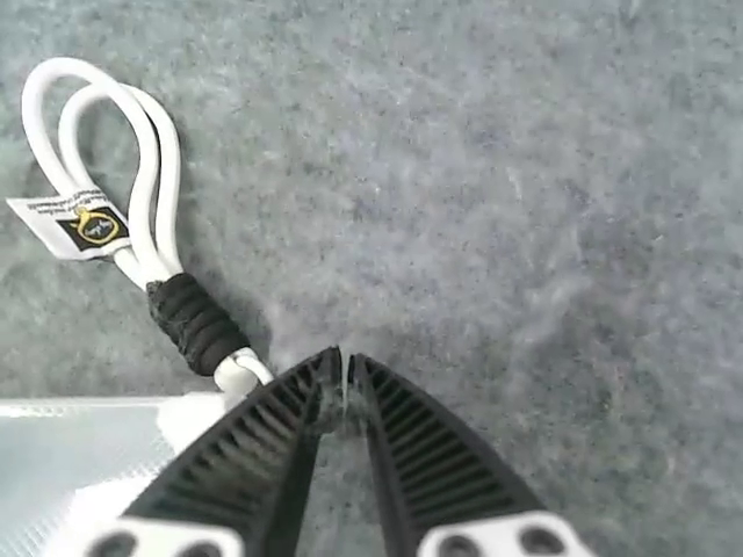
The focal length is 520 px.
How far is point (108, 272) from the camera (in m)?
0.170
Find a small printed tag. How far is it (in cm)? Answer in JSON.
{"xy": [73, 219], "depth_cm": 16.7}
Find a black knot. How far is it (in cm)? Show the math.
Pixel: (195, 324)
Edges: (169, 338), (215, 302)
Apparent span = √((215 − 169)² + (338 − 302)²) = 58 px
Real span ≈ 1.6 cm
Distance from the camera = focal length × real span / apparent span = 520 × 1.6 / 58 = 14.3 cm
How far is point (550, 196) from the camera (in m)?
0.179
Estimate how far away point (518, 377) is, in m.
0.158
